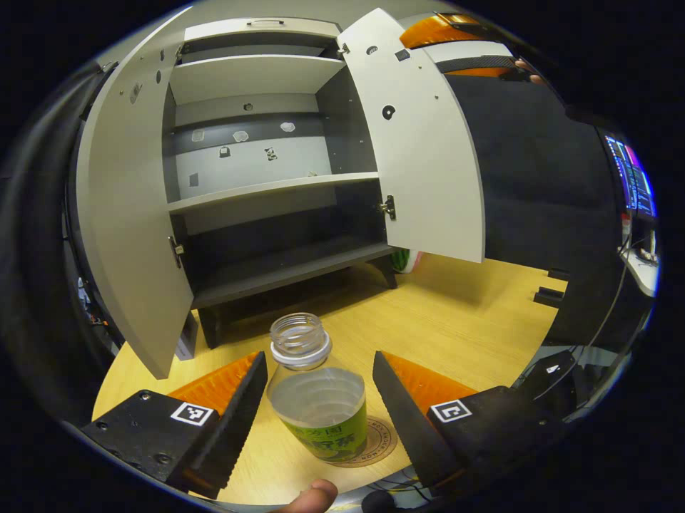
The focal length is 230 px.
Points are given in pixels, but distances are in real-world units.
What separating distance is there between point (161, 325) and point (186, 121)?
26.98 inches

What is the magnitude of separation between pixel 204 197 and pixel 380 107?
43.1 centimetres

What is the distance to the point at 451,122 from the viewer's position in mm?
289

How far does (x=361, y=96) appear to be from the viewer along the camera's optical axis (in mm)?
439

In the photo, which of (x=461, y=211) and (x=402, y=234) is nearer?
(x=461, y=211)

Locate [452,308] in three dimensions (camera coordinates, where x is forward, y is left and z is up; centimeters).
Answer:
(43.4, -23.5, -12.3)

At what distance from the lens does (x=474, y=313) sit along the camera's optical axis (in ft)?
1.308

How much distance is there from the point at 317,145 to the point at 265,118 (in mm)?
210

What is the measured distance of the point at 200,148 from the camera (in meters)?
0.498

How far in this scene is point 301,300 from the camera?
560 mm

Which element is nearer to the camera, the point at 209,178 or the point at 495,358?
the point at 495,358

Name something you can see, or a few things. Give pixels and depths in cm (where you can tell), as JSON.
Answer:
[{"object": "cabinet", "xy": [269, 189], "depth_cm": 37.8}, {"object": "monitor", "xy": [636, 184]}, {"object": "wooden table", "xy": [469, 313], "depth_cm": 40.4}, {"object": "round coaster", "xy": [377, 446]}]

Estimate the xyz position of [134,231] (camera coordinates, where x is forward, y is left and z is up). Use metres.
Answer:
(0.166, 0.220, 0.033)

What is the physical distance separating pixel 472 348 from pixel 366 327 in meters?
0.209

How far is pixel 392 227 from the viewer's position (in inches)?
19.87

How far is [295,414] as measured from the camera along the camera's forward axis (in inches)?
4.50

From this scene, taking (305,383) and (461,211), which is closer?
(305,383)

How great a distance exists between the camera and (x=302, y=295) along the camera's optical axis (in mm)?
585
